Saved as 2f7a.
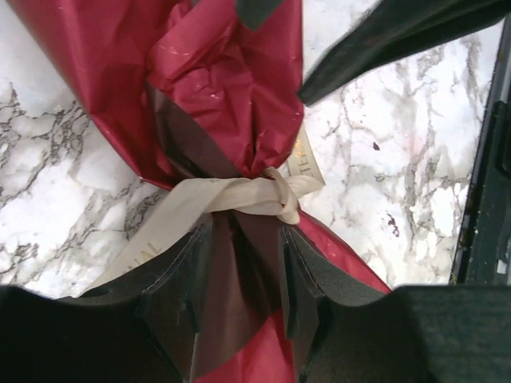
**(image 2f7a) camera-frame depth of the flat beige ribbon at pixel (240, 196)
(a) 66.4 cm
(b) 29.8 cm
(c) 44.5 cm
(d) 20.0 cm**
d

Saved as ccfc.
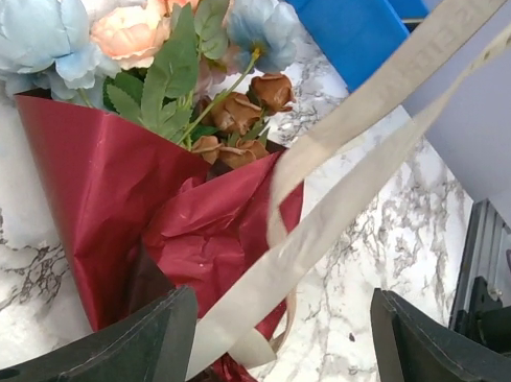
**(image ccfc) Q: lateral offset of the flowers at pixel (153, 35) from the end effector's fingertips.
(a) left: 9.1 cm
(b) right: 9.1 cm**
a

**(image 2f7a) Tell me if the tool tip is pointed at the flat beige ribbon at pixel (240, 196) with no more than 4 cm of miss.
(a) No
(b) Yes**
b

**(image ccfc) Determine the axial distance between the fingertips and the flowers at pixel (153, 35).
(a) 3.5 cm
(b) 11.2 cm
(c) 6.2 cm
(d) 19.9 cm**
d

